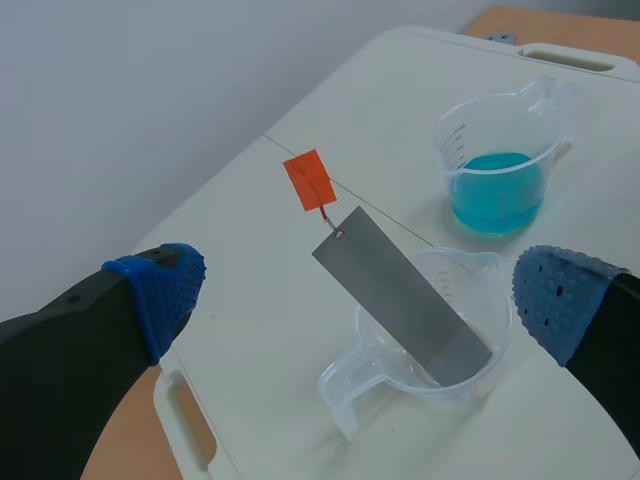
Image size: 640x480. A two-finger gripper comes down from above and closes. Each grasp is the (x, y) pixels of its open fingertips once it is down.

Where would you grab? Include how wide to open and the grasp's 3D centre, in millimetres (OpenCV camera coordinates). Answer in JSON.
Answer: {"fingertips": [[291, 220], [358, 190]], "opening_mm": 42, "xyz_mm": [1, -24, 224]}

